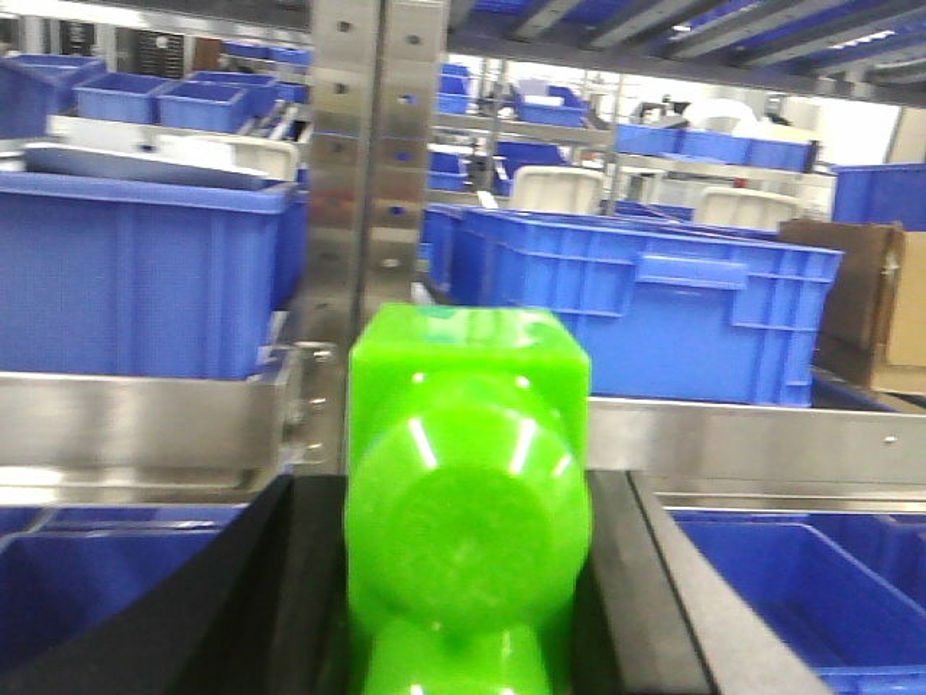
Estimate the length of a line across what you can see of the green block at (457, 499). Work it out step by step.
Actual size ~ 3.0 cm
Edge pixels: (345, 499), (589, 499)
Size in the image = 589 - 345 = 244 px
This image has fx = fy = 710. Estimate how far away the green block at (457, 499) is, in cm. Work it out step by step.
Distance = focal length * actual size / size in the image = 710 * 3.0 / 244 = 8.7 cm
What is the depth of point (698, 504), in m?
0.700
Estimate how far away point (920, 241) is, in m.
0.771
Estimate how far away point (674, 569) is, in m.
0.082
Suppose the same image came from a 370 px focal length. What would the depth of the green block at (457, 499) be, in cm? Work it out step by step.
Distance = focal length * actual size / size in the image = 370 * 3.0 / 244 = 4.5 cm
